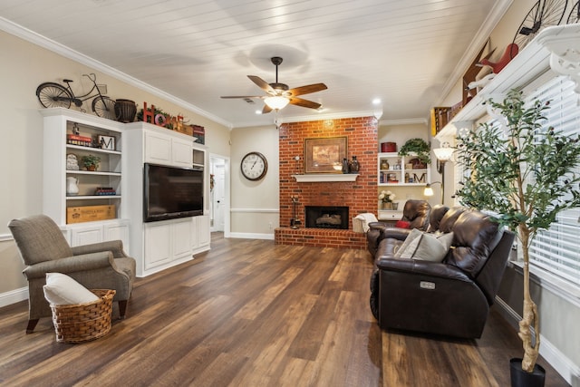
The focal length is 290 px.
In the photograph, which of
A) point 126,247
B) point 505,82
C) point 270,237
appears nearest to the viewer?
point 505,82

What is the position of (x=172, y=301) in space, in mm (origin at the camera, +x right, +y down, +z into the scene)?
(-1219, 1120, 3039)

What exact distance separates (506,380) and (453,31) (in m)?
3.07

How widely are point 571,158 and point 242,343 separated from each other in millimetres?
2287

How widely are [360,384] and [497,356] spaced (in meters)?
1.06

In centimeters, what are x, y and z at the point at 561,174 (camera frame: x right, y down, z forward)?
(134, -9, 145)

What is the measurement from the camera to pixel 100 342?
2.22 metres

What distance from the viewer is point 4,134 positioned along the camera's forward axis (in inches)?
116

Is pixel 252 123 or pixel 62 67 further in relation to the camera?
pixel 252 123

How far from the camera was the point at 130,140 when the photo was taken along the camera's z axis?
3994mm

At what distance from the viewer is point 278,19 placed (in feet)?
9.14

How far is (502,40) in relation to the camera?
2.62m

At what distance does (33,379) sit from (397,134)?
272 inches

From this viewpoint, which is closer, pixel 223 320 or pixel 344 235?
pixel 223 320

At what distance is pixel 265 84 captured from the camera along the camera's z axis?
10.9 ft

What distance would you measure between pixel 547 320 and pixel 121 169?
4.71m

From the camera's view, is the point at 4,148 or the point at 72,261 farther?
the point at 4,148

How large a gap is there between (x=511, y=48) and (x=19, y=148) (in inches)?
184

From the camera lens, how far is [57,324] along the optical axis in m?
2.19

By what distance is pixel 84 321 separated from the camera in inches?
86.5

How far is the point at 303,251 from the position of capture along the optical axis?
5.53 meters

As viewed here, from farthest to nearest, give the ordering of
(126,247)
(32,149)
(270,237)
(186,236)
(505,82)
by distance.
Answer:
(270,237), (186,236), (126,247), (32,149), (505,82)

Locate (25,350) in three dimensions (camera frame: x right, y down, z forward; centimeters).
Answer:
(-190, 113, 210)
